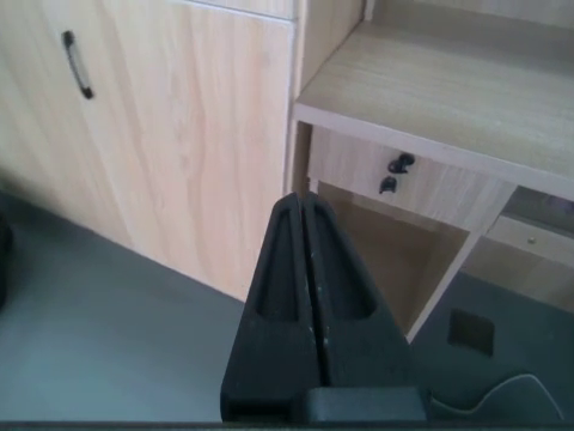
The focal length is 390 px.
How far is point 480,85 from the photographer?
0.62m

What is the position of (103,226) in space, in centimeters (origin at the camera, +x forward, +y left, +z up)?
(102.0, 49.6, -3.1)

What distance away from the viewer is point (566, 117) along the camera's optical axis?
57.9 cm

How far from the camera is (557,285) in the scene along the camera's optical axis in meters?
1.12

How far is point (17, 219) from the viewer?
3.845 feet

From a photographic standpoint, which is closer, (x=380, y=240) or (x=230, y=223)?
(x=230, y=223)

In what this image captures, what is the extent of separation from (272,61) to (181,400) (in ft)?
2.51

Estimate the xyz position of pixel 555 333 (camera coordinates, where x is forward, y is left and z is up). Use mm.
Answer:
(1108, -726, -321)

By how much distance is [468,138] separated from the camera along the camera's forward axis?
533 mm

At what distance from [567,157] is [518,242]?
0.444 ft

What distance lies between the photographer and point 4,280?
98.2 cm

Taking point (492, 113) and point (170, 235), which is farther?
point (170, 235)

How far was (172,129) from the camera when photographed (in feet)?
2.21

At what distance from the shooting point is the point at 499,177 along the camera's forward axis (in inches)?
20.48

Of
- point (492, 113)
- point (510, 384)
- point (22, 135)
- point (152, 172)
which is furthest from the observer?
point (510, 384)

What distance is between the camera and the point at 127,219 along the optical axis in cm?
94.0

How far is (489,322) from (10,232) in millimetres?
1378

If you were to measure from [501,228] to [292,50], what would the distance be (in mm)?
393

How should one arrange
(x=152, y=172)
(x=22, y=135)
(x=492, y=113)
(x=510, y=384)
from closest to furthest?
(x=492, y=113)
(x=152, y=172)
(x=22, y=135)
(x=510, y=384)

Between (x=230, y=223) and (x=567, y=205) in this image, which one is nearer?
(x=567, y=205)

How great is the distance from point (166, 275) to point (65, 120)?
1.630 ft

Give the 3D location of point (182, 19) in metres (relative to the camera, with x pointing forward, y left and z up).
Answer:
(0.529, 0.144, 0.268)

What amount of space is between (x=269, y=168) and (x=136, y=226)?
18.07 inches
